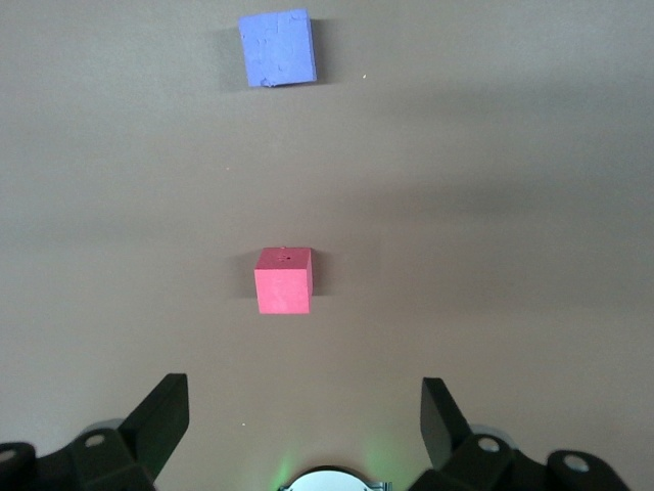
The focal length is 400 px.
> What distance is the surface at (563, 117) from the camera at in centimetres? Round it.
43 cm
> Looking at this photo, would you say the surface at (427, 210) is nearer to the camera than the surface at (34, 324)? (yes/no)
Yes
> Say the depth of the surface at (239, 178). Use centimetres. Round it.
46 cm
> please estimate depth for the surface at (66, 220)
Use centimetres. Round it.
49 cm
